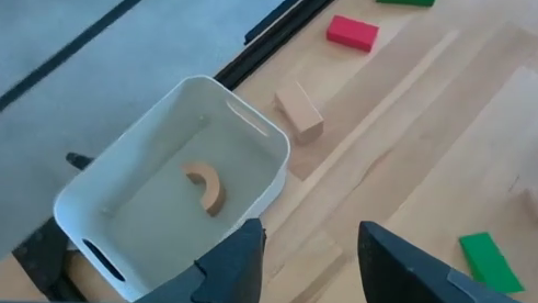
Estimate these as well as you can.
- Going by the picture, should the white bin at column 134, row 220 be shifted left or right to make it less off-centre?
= right
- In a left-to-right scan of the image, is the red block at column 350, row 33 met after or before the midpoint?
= after
